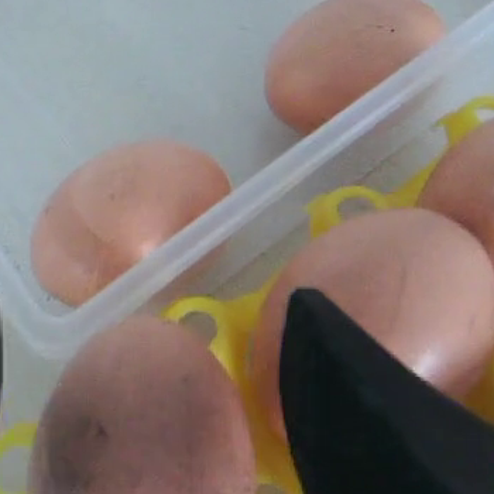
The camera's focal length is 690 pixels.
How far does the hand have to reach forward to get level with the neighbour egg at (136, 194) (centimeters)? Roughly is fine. 6
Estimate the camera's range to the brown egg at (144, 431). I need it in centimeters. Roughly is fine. 12
